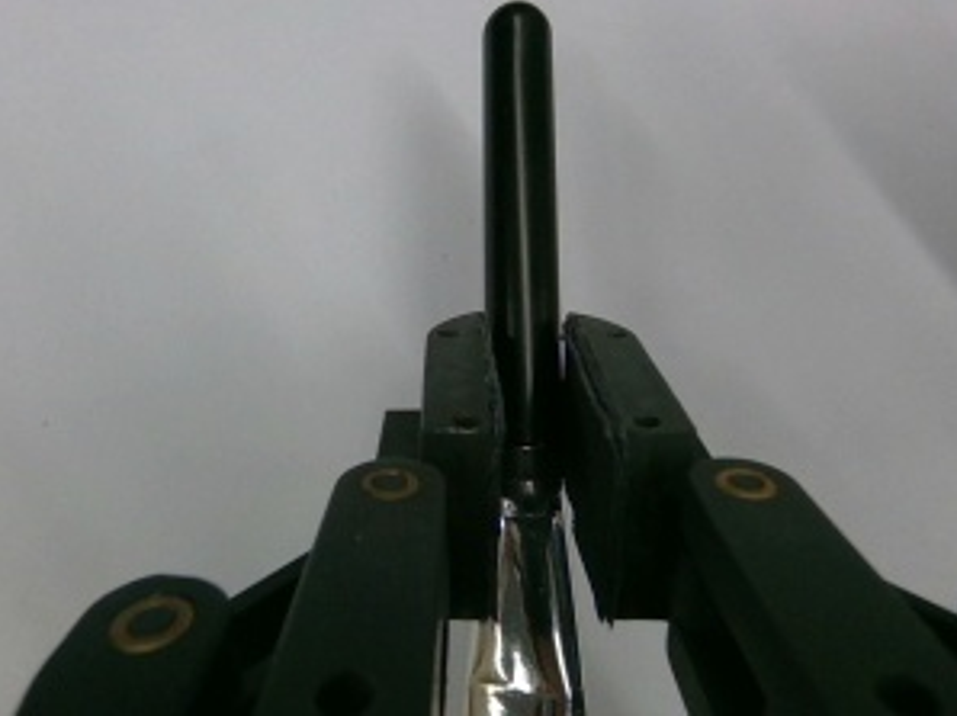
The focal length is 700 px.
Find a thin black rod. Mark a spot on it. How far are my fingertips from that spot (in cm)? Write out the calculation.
Where the fingertips would meet: at (519, 371), depth ≈ 11.2 cm
Thin black rod: at (518, 113), depth ≈ 9.2 cm
Forward = object depth - fingertip depth = 9.2 - 11.2 = -2.0 cm
Right of the fingertips ≈ -0.2 cm
Down from the fingertips ≈ -3.5 cm
Total distance = sqrt(forward^2 + right^2 + down^2) = sqrt((-2.0)^2 + (-0.2)^2 + (-3.5)^2) = 4.0 cm
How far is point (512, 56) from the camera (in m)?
0.093
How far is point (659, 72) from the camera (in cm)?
16.4
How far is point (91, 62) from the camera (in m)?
0.152
